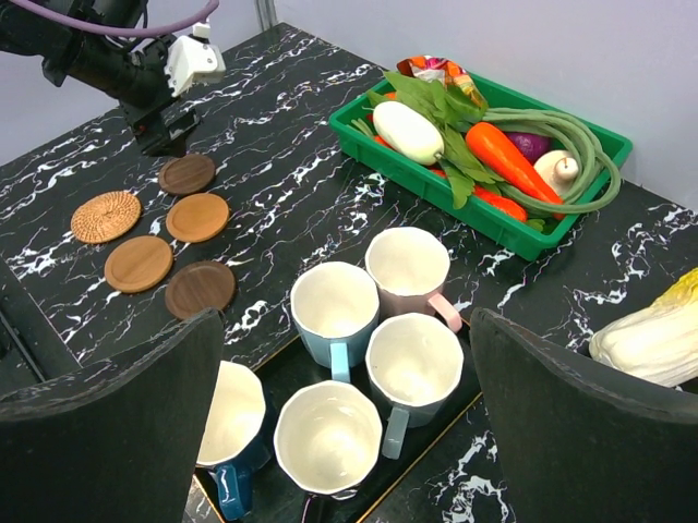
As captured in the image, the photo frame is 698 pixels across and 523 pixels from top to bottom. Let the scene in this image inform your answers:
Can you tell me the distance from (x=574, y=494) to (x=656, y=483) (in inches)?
0.91

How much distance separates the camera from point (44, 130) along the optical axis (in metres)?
0.74

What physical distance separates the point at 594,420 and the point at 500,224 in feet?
1.57

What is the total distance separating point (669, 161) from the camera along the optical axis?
0.58m

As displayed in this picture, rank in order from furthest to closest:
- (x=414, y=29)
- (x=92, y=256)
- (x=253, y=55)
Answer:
(x=253, y=55) > (x=414, y=29) > (x=92, y=256)

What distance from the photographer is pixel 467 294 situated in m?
0.53

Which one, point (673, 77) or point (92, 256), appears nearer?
point (673, 77)

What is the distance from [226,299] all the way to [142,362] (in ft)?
1.48

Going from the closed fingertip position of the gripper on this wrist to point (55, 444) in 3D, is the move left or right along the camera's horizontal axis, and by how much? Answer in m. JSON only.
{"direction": "left", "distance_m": 0.043}

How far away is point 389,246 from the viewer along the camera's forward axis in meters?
0.44

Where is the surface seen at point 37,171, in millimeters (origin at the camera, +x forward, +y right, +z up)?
(692, -518, 155)

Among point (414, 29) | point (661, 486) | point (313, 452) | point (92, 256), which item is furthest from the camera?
point (414, 29)

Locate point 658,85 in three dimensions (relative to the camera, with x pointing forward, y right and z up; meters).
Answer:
(0.532, 0.384, 0.228)

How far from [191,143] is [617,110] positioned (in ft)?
2.14

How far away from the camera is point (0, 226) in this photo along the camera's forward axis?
0.62 m

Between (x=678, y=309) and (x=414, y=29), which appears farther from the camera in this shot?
(x=414, y=29)

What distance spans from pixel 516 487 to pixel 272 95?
80.0cm

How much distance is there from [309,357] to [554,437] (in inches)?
16.11

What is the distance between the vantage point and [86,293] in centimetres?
55.1

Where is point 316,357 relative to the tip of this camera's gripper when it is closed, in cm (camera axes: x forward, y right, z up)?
(28.6, -3.5, -7.4)

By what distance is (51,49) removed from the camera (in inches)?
16.51

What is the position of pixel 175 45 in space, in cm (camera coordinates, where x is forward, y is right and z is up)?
(52.0, -21.9, 27.2)

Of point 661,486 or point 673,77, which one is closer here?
point 661,486

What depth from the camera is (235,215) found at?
62.1 centimetres

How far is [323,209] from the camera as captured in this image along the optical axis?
2.034 feet

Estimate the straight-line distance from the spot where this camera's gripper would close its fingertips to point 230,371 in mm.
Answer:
246

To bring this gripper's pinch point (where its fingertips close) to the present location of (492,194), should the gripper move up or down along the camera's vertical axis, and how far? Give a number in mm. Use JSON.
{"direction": "up", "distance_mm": 113}
